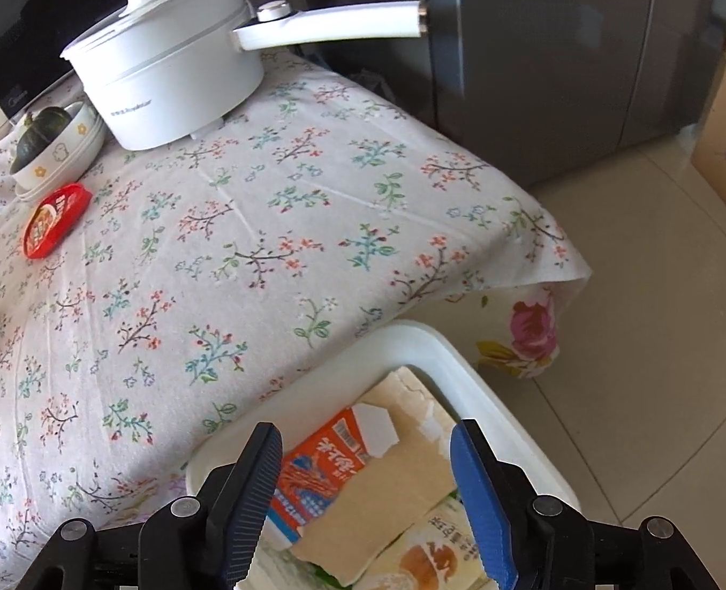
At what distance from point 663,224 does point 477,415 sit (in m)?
0.657

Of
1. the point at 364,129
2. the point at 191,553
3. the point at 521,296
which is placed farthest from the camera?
the point at 364,129

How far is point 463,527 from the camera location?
0.270 meters

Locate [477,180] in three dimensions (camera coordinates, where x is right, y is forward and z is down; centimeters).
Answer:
(9.0, 28.4, -9.1)

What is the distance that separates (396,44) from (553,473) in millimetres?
576

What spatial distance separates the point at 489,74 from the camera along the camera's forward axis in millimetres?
417

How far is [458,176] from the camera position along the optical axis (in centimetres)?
28.8

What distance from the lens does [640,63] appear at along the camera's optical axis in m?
0.496

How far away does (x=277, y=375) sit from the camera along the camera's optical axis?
227 mm

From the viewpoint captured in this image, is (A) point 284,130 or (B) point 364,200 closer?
(B) point 364,200

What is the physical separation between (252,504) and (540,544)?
6.8 centimetres

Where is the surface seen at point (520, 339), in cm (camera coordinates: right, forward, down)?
(14.8, 33.8, 4.0)

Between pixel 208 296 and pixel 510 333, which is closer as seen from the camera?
pixel 208 296

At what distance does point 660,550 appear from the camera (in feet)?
0.156

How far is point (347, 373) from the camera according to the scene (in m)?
0.297

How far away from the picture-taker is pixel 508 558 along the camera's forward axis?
0.058 metres

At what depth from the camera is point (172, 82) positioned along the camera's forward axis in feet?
1.087

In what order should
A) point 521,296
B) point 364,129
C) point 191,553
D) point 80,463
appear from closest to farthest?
point 191,553, point 80,463, point 521,296, point 364,129

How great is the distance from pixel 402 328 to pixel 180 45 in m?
0.361

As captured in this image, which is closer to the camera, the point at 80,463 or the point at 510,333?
the point at 80,463

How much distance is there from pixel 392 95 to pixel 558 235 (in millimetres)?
438

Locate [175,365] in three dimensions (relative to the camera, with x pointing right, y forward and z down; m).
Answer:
(-0.129, 0.239, 0.047)

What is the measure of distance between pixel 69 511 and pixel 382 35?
50.6cm
